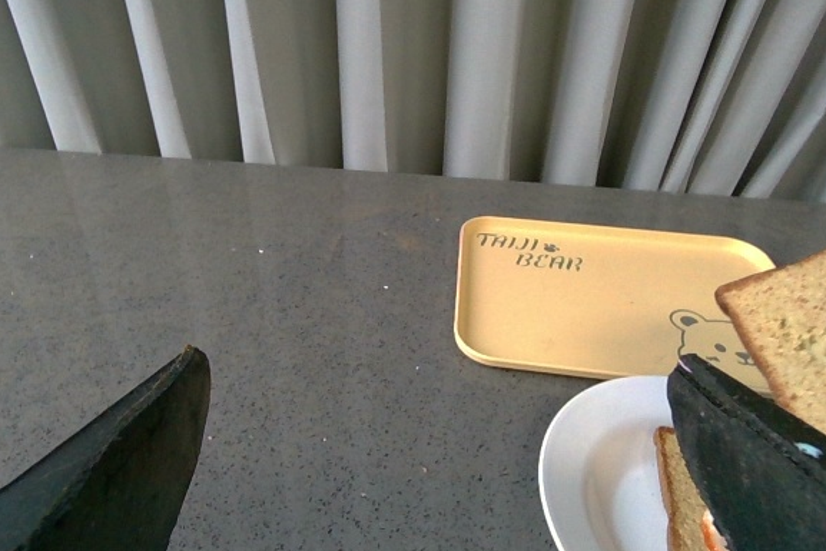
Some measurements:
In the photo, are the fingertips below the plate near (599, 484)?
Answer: no
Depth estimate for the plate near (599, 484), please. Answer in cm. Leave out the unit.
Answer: 34.8
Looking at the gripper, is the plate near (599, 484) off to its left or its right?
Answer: right
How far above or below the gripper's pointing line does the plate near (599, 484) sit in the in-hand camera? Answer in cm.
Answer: 23.0 down
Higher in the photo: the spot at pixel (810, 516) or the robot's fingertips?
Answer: the robot's fingertips
